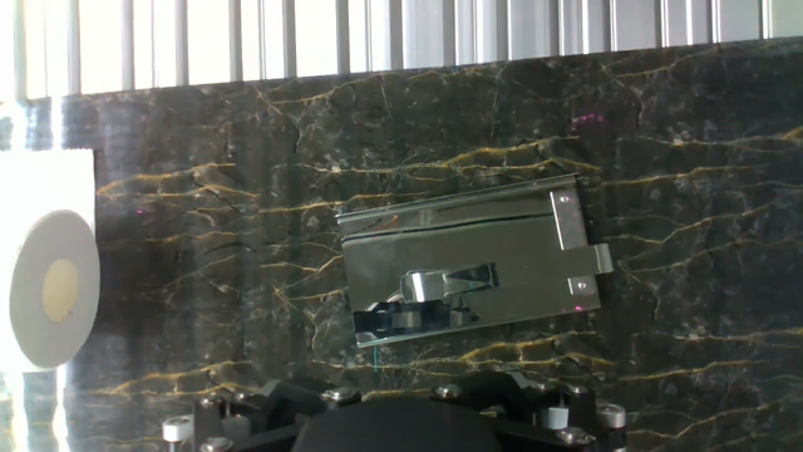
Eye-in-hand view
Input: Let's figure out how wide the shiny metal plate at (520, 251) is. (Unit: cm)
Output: 9.6
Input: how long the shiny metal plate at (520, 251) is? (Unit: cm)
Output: 17.3
